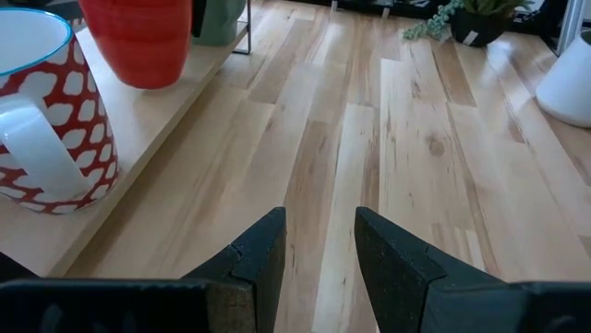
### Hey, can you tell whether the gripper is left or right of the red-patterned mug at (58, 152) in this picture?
right

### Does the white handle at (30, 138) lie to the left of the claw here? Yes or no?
yes

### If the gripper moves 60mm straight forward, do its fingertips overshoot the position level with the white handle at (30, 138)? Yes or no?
yes

